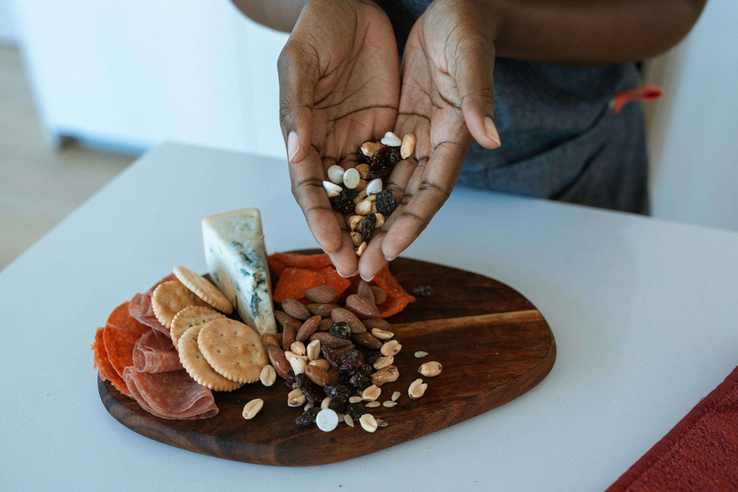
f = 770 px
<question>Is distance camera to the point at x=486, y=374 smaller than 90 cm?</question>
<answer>Yes.</answer>
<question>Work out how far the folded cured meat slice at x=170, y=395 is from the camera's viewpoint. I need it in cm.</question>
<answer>52.0</answer>
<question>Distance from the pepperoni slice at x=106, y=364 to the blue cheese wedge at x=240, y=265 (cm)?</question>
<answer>11.7</answer>
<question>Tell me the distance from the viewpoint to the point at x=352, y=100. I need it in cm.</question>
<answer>65.3</answer>
